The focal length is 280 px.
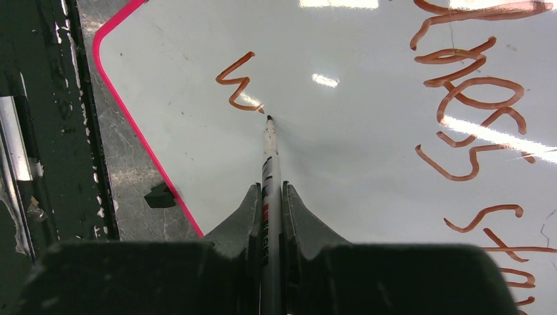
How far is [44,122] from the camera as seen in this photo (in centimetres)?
23.3

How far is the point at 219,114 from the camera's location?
0.194m

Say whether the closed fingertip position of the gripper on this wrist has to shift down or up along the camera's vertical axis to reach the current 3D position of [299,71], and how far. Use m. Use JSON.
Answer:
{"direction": "up", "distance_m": 0.066}

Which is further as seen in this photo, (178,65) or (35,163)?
(35,163)

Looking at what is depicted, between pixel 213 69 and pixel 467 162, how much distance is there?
156 millimetres

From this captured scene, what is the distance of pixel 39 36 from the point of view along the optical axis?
222 millimetres

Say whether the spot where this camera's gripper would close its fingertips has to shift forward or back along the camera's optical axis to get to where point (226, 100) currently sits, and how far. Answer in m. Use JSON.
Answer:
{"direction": "forward", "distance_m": 0.037}

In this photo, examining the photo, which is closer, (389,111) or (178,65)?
(389,111)

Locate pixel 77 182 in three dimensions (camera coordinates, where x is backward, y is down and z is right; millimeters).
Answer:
(-248, 21, -176)

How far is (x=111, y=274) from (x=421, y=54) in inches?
5.89

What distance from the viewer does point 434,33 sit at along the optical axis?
130 millimetres

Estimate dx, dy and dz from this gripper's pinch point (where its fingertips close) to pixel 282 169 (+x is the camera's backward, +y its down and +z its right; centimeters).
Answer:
(-4.5, -0.9, 0.5)

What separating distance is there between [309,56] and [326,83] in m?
0.017

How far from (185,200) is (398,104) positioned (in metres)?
0.186

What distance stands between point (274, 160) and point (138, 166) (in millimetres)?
167

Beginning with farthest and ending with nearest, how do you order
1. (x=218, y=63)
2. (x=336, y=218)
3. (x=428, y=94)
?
(x=336, y=218) → (x=218, y=63) → (x=428, y=94)

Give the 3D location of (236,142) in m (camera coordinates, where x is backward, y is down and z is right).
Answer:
(-0.199, -0.012, -0.028)

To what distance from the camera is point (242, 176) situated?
0.211 meters

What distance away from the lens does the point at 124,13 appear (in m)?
0.185

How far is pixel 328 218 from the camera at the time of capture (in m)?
0.199

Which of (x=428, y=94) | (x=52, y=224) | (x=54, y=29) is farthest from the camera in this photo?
(x=52, y=224)

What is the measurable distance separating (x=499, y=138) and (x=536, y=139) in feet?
0.048

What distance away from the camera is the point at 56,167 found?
24.1 centimetres

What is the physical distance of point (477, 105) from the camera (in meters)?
0.137

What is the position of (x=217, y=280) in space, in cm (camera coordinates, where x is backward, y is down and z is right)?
(-3.6, 1.6, -0.8)

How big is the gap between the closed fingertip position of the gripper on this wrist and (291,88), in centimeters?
6.1

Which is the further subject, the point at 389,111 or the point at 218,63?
the point at 218,63
